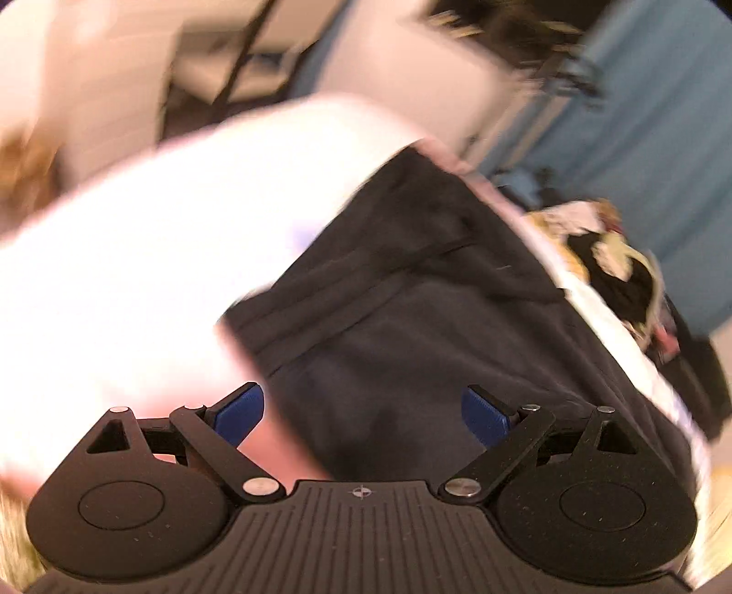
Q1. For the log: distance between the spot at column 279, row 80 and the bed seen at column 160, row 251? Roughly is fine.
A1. 1157 mm

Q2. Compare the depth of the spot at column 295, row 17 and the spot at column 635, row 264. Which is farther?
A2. the spot at column 635, row 264

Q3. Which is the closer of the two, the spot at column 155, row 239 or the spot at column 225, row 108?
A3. the spot at column 155, row 239

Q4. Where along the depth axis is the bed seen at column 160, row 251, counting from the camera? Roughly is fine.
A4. 226 mm

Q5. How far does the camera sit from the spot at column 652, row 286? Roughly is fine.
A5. 1014 mm

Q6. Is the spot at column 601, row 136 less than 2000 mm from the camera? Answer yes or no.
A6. yes

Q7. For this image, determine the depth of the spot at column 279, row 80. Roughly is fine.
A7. 1048 mm

